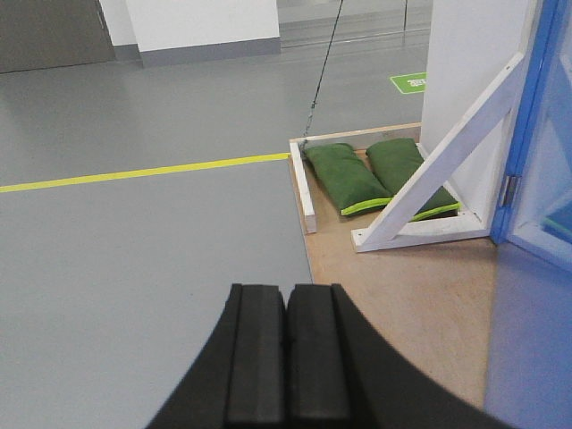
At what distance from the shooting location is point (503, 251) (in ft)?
4.280

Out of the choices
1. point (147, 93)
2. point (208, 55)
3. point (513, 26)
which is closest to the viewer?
point (513, 26)

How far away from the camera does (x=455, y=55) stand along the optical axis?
1399 mm

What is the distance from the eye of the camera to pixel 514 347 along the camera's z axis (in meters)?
1.057

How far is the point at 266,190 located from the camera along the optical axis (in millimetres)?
1732

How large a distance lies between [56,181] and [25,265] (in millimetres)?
552

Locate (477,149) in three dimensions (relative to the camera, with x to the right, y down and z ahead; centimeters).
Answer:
(57.8, -15.1, 133.6)

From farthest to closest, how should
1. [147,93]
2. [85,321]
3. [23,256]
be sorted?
[147,93], [23,256], [85,321]

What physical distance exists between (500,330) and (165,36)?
2738mm

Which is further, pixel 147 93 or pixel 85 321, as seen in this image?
pixel 147 93

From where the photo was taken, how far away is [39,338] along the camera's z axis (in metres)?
1.247

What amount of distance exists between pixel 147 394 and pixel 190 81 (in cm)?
215.7

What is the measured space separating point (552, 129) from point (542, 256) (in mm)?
386

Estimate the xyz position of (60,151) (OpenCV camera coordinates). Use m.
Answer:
(-1.107, -0.239, 2.201)

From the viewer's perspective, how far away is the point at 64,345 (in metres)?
1.218

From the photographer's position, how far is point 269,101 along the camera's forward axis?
2459 millimetres

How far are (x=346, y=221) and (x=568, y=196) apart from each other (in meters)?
0.637

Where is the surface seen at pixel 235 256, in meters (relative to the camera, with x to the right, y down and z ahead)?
(-0.160, 0.186, 1.439)

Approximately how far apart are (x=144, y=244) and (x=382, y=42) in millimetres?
2314

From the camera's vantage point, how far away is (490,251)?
132.1 centimetres

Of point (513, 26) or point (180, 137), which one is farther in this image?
point (180, 137)

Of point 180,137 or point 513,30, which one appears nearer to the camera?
point 513,30

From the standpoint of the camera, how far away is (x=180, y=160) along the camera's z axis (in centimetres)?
200.4
